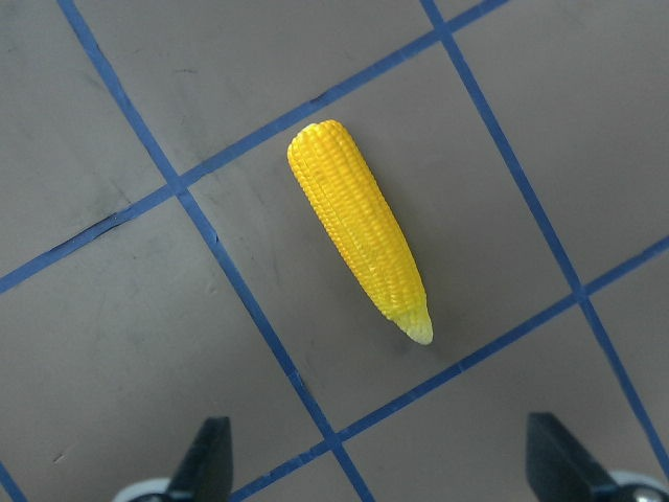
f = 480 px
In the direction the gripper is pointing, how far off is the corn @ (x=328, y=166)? 7.3 inches
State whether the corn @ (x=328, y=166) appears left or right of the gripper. left
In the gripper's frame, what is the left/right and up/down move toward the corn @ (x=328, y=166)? 0.7 inches left and 3.9 inches up
